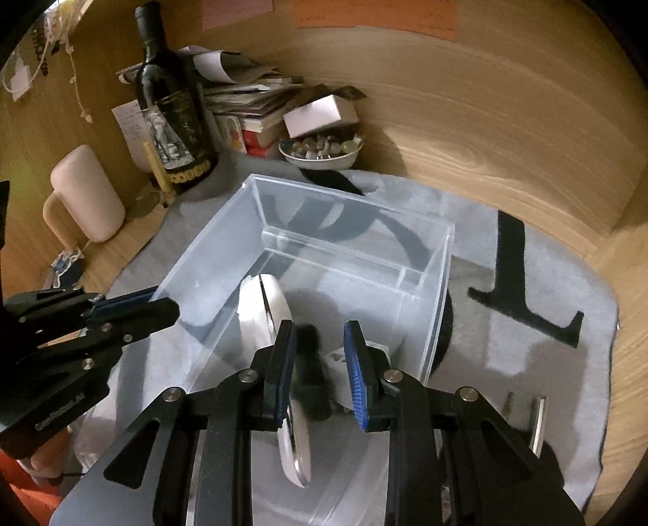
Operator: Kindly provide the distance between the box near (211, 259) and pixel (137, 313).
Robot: about 74 millimeters
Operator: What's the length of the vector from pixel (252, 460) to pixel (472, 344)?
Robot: about 191 millimeters
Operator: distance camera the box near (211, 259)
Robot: about 173 millimeters
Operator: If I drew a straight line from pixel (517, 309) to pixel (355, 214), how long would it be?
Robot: about 184 millimeters
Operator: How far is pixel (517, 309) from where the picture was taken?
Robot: about 185 millimeters
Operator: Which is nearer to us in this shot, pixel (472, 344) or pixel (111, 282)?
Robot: pixel (472, 344)
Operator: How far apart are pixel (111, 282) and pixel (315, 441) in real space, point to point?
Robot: about 295 millimeters
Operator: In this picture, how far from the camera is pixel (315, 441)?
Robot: about 142 millimeters
